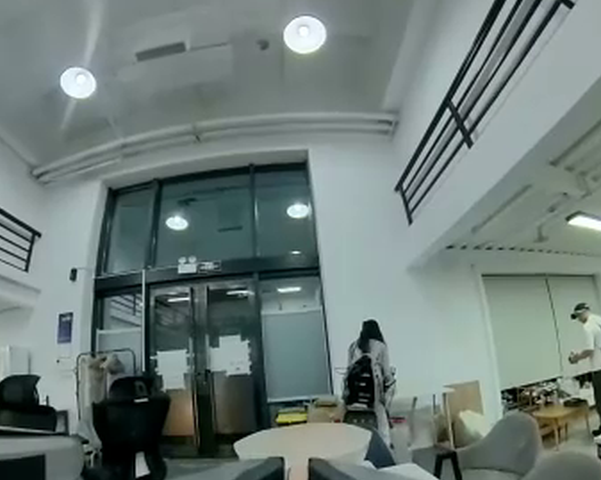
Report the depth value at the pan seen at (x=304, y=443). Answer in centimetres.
50.0 centimetres.
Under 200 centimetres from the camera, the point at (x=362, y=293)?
Nope.
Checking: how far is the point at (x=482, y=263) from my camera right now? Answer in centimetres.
355.0 centimetres.
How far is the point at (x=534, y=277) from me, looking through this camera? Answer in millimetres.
3610 millimetres.
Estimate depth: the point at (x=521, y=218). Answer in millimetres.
2738 millimetres.
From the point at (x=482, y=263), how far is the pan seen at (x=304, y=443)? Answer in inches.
159.2 inches.
